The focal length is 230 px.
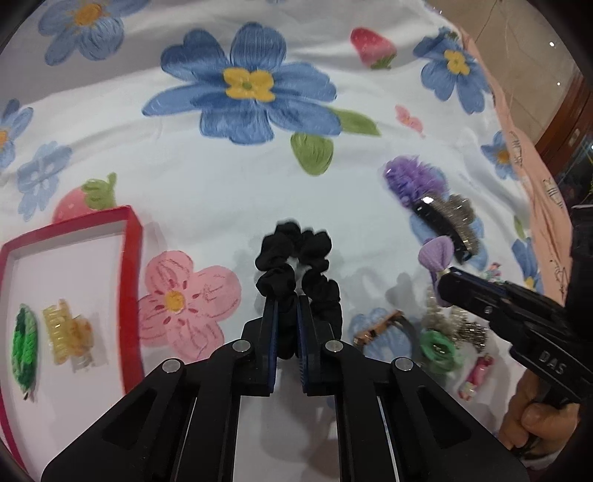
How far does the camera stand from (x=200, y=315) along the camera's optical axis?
0.454 ft

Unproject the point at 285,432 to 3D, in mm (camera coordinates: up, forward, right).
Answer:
(-120, 109, 0)

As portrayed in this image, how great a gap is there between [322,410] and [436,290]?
10.9 centimetres

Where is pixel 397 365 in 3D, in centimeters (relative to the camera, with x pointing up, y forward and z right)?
(-4.2, 6.4, 3.9)

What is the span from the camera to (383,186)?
0.238m

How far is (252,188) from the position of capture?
19.1cm

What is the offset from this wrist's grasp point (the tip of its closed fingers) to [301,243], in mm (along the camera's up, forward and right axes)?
(35, 11, 10)

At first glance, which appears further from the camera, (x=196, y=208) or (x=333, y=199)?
(x=333, y=199)

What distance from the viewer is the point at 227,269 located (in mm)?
156

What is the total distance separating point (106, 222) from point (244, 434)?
0.184 m

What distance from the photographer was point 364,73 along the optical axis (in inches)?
13.33

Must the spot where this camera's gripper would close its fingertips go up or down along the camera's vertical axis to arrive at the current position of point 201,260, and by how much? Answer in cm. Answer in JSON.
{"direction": "up", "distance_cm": 2.3}

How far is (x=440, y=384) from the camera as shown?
0.135 metres

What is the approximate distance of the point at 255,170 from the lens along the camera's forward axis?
0.655ft

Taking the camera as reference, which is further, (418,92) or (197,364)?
(418,92)

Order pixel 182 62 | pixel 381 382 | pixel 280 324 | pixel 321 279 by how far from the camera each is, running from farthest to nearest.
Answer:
pixel 182 62 > pixel 321 279 > pixel 280 324 > pixel 381 382

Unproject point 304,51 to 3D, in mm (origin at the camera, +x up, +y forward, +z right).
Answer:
(334, 292, 33)

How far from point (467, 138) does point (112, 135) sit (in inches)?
26.13

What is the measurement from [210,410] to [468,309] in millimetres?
143

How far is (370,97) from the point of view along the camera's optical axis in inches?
13.32

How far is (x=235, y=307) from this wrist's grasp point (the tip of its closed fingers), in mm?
37

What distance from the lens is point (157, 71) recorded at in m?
0.216

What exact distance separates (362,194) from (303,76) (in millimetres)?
239

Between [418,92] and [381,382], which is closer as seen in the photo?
[381,382]

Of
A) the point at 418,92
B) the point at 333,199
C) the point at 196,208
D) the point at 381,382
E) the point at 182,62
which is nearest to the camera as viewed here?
the point at 381,382

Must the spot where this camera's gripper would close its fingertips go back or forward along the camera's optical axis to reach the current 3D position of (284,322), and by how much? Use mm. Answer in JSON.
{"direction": "back", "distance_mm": 21}

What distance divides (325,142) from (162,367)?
9.85 inches
